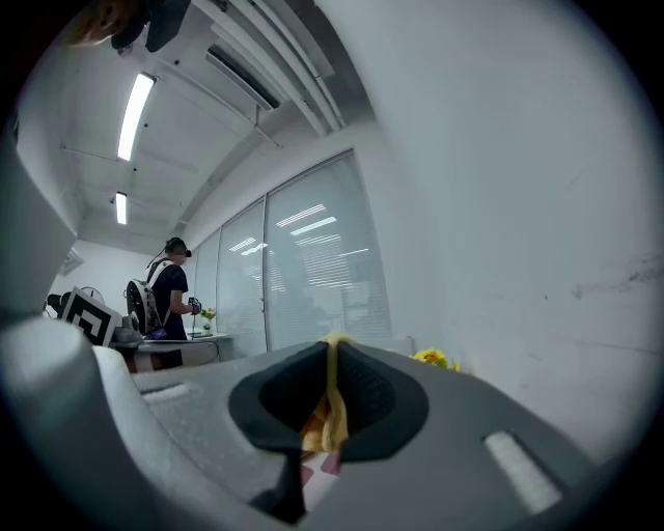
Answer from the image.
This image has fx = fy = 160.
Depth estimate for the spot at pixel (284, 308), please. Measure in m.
About 1.233 m.
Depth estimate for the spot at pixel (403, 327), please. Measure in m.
About 0.785 m.
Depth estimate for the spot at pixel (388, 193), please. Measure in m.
About 0.959 m.
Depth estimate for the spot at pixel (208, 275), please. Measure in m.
About 2.086 m.
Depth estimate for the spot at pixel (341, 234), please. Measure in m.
About 1.101 m.
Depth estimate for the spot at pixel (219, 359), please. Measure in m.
About 1.650 m.
